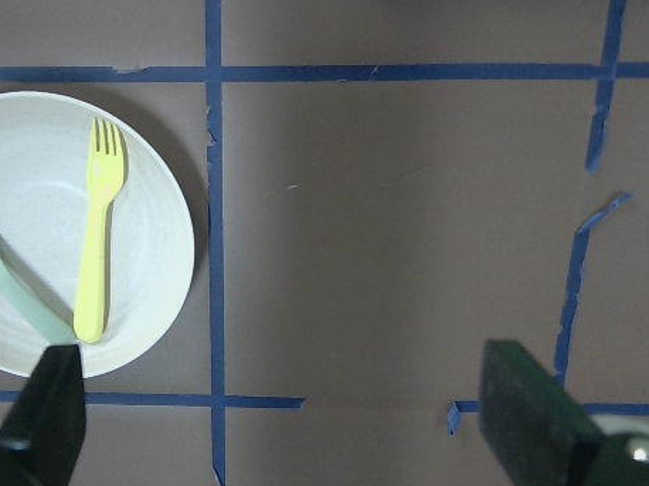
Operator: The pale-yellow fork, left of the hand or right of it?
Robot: Left.
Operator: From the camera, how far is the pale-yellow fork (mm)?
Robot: 436 mm.
